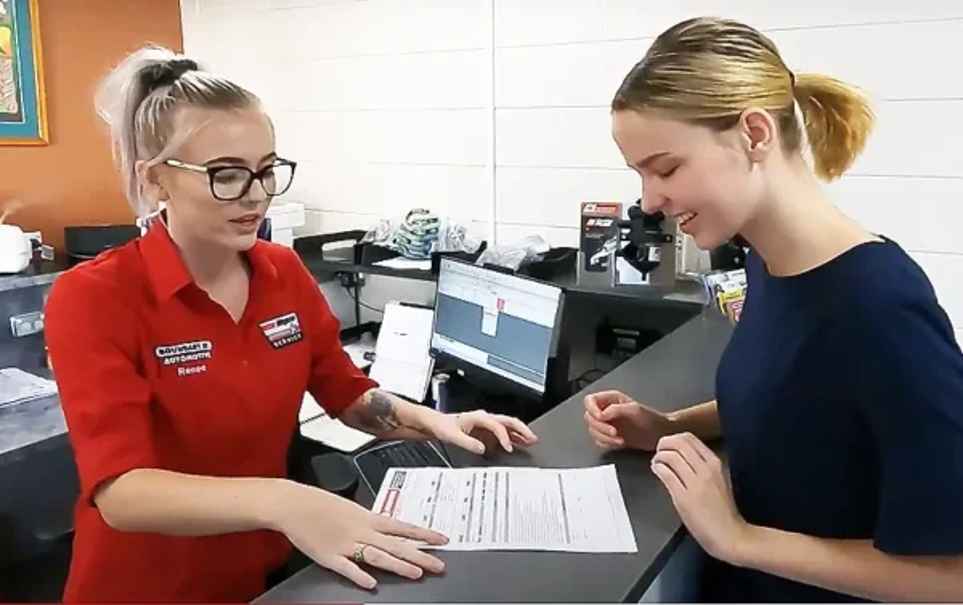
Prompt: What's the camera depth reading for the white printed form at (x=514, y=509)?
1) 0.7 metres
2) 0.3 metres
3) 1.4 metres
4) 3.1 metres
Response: 3

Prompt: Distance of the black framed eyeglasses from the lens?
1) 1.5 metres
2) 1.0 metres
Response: 1

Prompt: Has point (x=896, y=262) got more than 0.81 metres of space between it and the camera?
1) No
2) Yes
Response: 2

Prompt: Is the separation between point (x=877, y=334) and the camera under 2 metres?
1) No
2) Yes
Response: 2

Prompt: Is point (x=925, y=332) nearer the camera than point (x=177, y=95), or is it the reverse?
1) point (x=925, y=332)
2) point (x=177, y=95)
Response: 1

